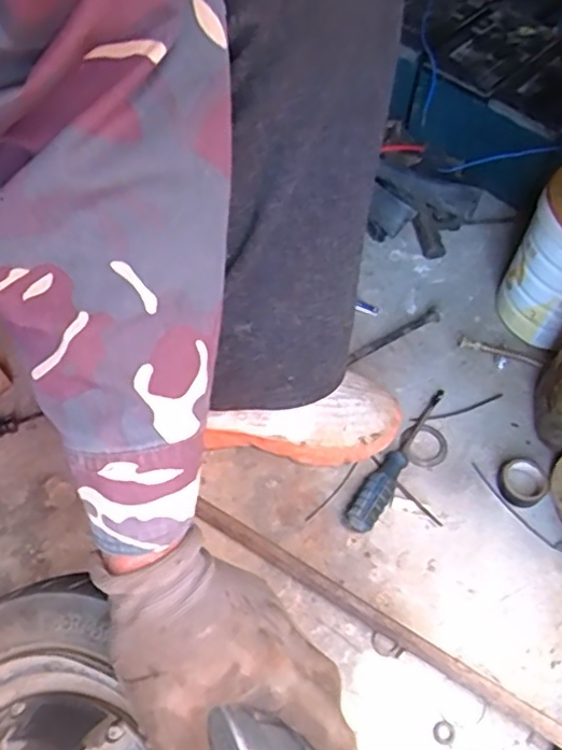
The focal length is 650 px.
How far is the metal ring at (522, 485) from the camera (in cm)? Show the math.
Edges: (496, 483), (547, 483)
True size across the line of sight ≈ 5.1 cm
Size in pixels = 547 - 496 = 51 px
Distance from the camera = focal length × true size / size in pixels = 650 × 5.1 / 51 = 65.0 cm
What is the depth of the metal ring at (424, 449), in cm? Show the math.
Edges: (440, 430), (412, 465)
True size across the line of sight ≈ 4.6 cm
Size in pixels = √((440 - 412)² + (465 - 430)²) = 45 px
Distance from the camera = focal length × true size / size in pixels = 650 × 4.6 / 45 = 66.4 cm
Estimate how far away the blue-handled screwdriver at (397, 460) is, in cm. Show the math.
Edges: (442, 389), (351, 530)
True size across the line of sight ≈ 17.0 cm
Size in pixels = √((442 - 351)² + (530 - 389)²) = 168 px
Distance from the camera = focal length × true size / size in pixels = 650 × 17.0 / 168 = 65.8 cm
